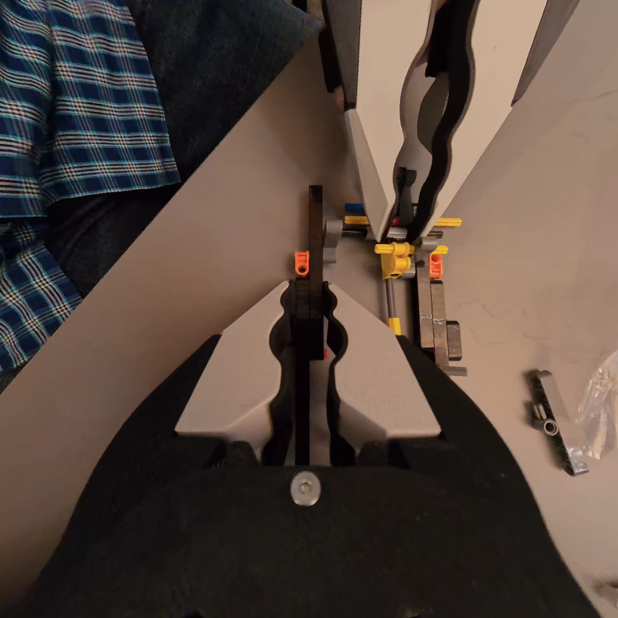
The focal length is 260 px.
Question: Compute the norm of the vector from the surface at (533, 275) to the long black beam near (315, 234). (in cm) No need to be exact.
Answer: 13 centimeters

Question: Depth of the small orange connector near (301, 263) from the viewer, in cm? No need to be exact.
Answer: 15 centimeters

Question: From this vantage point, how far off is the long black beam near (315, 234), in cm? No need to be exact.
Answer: 15 centimeters

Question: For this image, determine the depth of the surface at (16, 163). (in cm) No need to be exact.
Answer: 14 centimeters

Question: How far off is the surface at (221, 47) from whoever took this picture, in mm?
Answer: 217 millimeters

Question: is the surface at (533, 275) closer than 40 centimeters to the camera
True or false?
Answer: true

